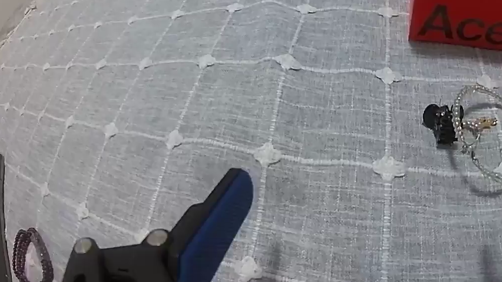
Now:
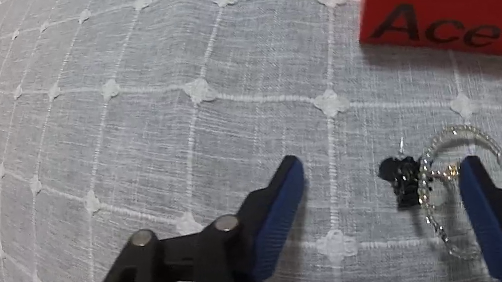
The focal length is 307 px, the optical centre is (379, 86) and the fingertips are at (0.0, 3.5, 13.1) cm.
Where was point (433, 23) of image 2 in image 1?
[462, 22]
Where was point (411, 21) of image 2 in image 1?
[446, 20]
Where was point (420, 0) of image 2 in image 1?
[452, 2]
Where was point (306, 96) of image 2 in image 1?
[370, 70]
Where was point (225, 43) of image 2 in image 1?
[307, 36]
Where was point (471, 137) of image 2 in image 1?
[493, 102]
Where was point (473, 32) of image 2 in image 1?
[492, 29]
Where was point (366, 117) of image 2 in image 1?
[414, 86]
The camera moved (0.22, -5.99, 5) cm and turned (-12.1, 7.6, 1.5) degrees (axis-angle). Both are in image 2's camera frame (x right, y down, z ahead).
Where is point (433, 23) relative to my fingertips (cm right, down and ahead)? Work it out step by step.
In image 1: (462, 22)
Lens distortion: small
Without the rotation = (462, 22) rotated by (12.1, -7.6, -1.5) degrees = (421, -49)
Disparity in y = -49 - 23 = -72 px
Pixels from centre = -49 - 86 = -135 px
Depth = (focal length * move down - pixels from centre * move ahead) / disparity = (307 * (-5.99) - (-135) * 5) / (-72) = (-1838.93 - (-675)) / (-72) = -1163.93 / (-72) = 16.2 cm
Right of the camera = (x - centre x) * depth / focal length = (433 - 379) * 16.2 / 307 = 2.8 cm
Down from the camera = (y - centre y) * depth / focal length = (23 - 86) * 16.2 / 307 = -3.3 cm
From the fingertips = (right, down, depth) - fingertips = (2.8, -3.3, 16.2) - (0.0, 3.5, 13.1) = (2.8, -6.8, 3.1) cm
Between the fingers? no
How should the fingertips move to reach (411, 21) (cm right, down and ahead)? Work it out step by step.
In image 1: (446, 20)
Lens distortion: small
Without the rotation = (446, 20) rotated by (12.1, -7.6, -1.5) degrees = (405, -51)
Disparity in y = -51 - 21 = -72 px
Pixels from centre = -51 - 86 = -137 px
Depth = (focal length * move down - pixels from centre * move ahead) / disparity = (307 * (-5.99) - (-137) * 5) / (-72) = (-1838.93 - (-685)) / (-72) = -1153.93 / (-72) = 16.0 cm
Right of the camera = (x - centre x) * depth / focal length = (411 - 379) * 16.0 / 307 = 1.7 cm
Down from the camera = (y - centre y) * depth / focal length = (21 - 86) * 16.0 / 307 = -3.4 cm
From the fingertips = (right, down, depth) - fingertips = (1.7, -3.4, 16.0) - (0.0, 3.5, 13.1) = (1.7, -6.9, 2.9) cm
Between the fingers? no
